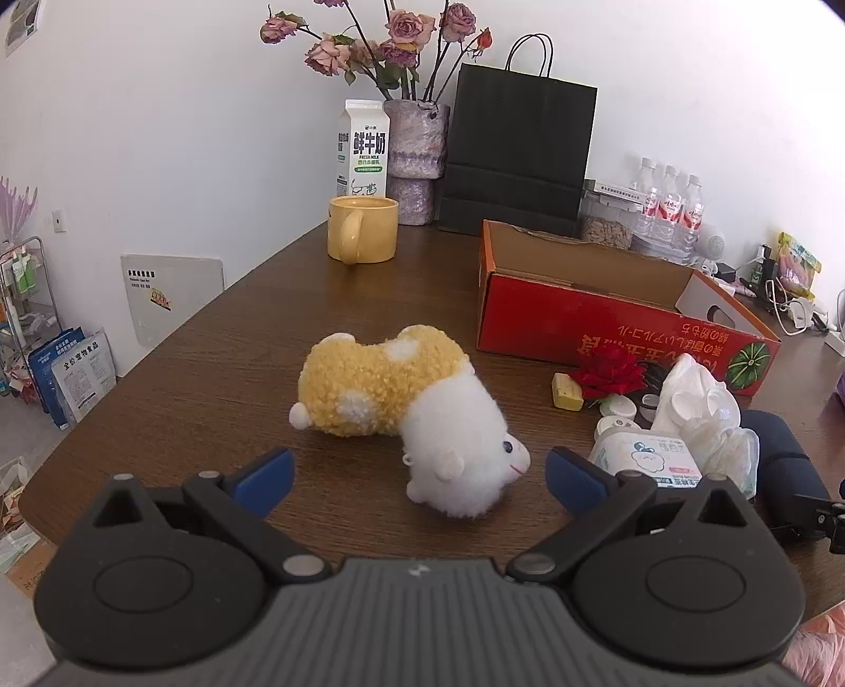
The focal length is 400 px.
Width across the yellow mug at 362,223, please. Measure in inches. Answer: Around 3.6 inches, I'd say.
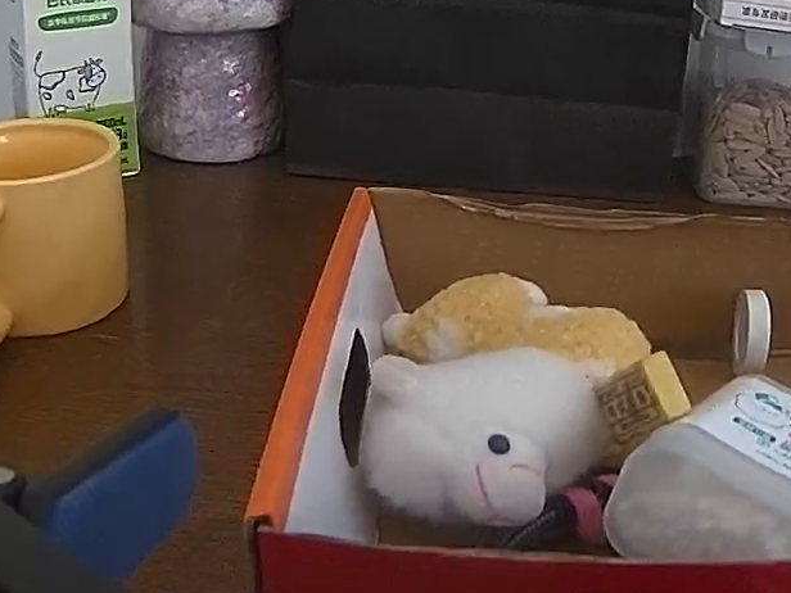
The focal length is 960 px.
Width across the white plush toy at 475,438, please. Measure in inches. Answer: Around 3.0 inches, I'd say.
